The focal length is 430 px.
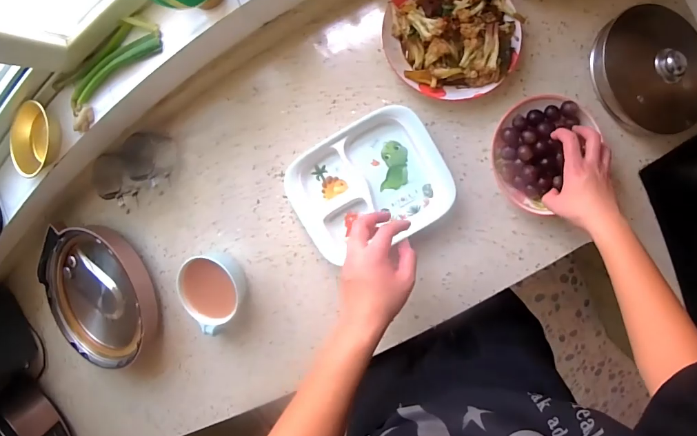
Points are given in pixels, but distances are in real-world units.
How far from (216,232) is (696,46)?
0.881 metres

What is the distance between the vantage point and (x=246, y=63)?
25.18 inches

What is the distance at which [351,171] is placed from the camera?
2.167 ft

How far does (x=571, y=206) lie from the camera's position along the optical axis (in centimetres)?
51.0

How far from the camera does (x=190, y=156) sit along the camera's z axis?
0.705 metres

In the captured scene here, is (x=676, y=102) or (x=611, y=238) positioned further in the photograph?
(x=676, y=102)

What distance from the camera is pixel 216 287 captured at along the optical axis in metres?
0.672

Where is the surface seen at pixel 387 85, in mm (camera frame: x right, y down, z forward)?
(55, -203, 632)

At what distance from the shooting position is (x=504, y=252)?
64.1 cm

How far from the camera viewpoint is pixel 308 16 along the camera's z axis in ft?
2.011

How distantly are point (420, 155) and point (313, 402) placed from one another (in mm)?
383

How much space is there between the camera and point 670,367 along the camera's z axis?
0.332m

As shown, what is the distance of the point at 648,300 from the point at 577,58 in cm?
40.6

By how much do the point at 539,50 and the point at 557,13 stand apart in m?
0.079

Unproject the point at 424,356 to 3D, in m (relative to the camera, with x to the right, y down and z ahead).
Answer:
(0.117, 0.226, 0.660)

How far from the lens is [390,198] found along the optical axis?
0.655m

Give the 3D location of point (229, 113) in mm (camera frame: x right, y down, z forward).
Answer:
(-204, -169, 680)

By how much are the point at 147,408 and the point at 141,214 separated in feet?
1.384

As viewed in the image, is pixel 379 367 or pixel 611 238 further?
pixel 379 367

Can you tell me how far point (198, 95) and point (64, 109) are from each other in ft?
0.788
